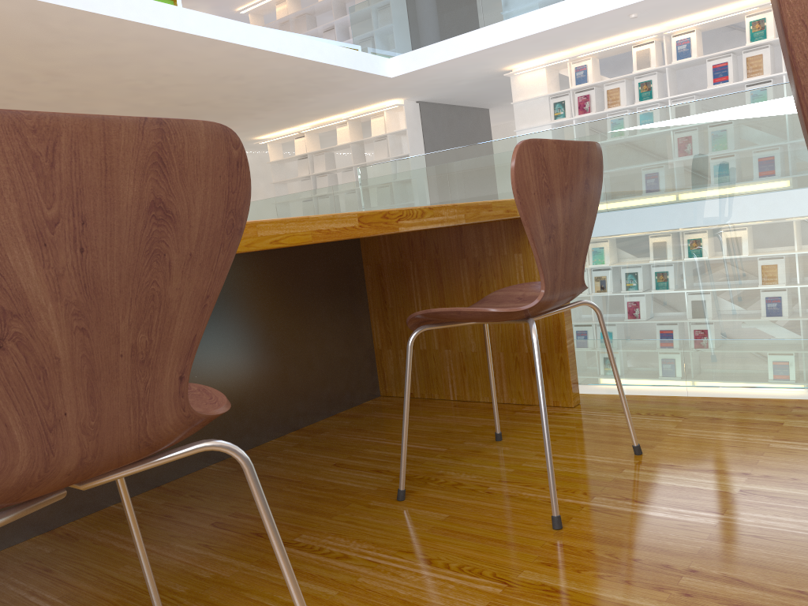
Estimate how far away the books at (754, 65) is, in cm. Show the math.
Edges: (754, 55), (754, 77)
Actual size ~ 21.5 cm
Size in the image = 77 - 55 = 22 px
Focal length ~ 700 px
Depth = focal length * actual size / size in the image = 700 * 21.5 / 22 = 684.1 cm
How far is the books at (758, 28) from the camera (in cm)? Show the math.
Edges: (757, 19), (757, 41)
Actual size ~ 21.5 cm
Size in the image = 41 - 19 = 22 px
Depth = focal length * actual size / size in the image = 700 * 21.5 / 22 = 684.1 cm
